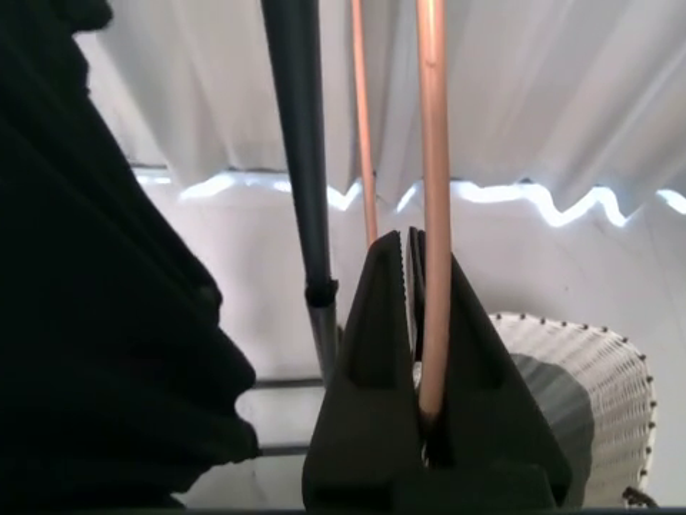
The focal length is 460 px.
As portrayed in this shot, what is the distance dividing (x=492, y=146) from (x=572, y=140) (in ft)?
0.607

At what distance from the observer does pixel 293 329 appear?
1133mm

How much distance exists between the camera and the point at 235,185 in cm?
130.8

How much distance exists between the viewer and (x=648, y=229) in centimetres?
125.5

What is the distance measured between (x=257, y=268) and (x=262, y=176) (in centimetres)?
27.8

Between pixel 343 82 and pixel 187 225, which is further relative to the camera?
pixel 187 225

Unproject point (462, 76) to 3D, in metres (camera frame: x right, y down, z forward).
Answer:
(0.242, -0.367, 0.925)

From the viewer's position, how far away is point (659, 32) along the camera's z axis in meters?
0.770

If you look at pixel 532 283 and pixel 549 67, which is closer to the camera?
pixel 549 67

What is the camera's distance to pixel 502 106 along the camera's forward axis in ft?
3.251

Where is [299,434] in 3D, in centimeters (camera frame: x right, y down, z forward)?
(-9.6, 38.9, 102.5)

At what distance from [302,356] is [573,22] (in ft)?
2.872

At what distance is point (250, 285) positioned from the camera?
1181 millimetres

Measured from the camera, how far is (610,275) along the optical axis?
119.8 centimetres

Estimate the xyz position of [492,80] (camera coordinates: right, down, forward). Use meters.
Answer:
(0.304, -0.360, 0.926)

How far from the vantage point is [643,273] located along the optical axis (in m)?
1.200

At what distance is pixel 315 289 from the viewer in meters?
0.381

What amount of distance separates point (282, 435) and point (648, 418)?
2.339 feet

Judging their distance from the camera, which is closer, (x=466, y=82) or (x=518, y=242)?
(x=466, y=82)

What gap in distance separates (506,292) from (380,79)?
0.618 meters

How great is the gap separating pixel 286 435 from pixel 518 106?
882 mm
